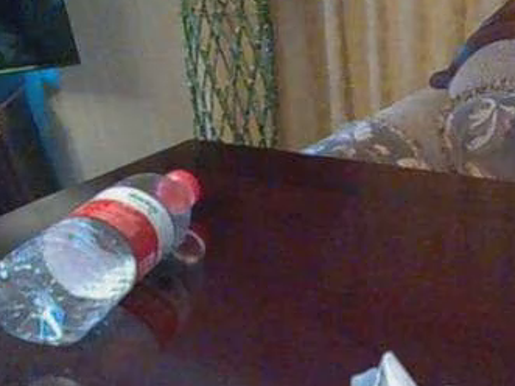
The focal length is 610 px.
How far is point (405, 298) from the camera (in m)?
0.38
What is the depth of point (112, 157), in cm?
262.2
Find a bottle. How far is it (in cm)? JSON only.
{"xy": [92, 256], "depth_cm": 35.3}
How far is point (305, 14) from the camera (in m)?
2.50
